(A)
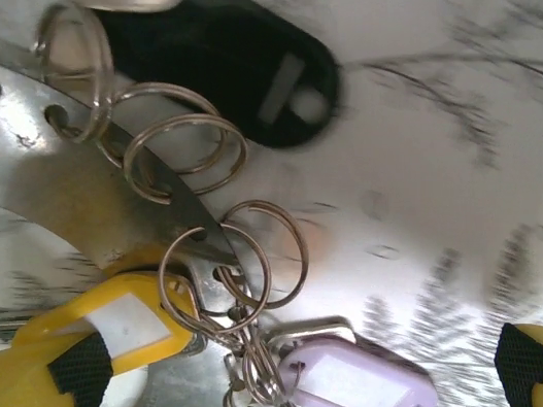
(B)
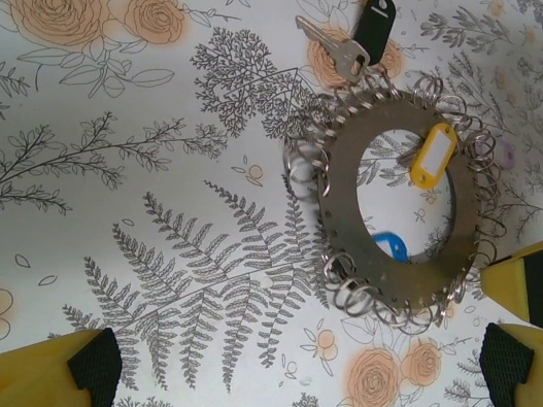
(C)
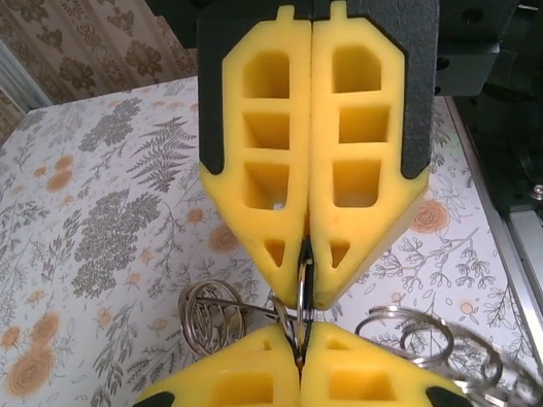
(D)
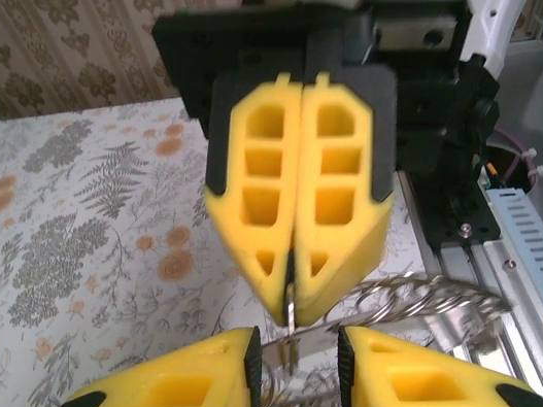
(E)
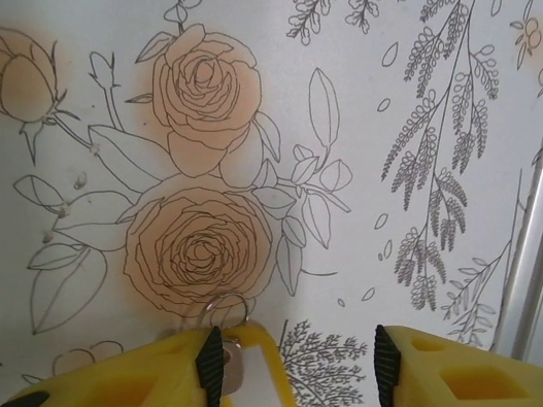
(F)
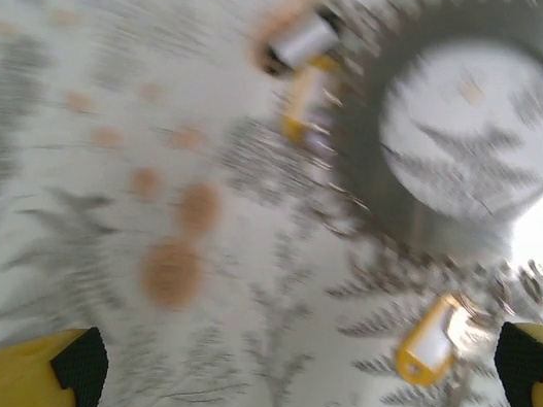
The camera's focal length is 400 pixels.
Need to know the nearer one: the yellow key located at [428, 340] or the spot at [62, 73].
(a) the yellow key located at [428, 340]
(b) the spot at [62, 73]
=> (a)
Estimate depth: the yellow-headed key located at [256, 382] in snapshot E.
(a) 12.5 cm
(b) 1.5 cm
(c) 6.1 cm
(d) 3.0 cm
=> (a)
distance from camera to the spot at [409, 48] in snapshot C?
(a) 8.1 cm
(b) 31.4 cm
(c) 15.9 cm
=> (a)
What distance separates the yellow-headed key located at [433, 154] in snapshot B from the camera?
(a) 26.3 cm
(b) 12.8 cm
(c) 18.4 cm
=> (a)
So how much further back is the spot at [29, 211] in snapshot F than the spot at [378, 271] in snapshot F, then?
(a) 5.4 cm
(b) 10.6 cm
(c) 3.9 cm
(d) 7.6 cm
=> (d)
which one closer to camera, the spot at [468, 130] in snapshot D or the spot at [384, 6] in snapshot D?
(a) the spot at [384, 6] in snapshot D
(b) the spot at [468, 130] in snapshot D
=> (a)
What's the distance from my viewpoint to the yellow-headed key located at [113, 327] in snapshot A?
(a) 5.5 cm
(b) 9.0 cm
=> (b)
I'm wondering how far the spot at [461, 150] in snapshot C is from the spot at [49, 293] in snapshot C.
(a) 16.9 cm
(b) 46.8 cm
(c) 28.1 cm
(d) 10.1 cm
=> (b)
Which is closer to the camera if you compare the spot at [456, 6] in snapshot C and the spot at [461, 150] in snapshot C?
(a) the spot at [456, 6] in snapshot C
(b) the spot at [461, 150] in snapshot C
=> (a)
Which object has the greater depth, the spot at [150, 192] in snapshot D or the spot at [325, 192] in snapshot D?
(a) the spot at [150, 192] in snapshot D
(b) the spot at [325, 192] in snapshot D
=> (a)
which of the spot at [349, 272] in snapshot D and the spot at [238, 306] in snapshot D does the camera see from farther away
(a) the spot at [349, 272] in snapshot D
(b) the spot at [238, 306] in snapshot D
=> (b)
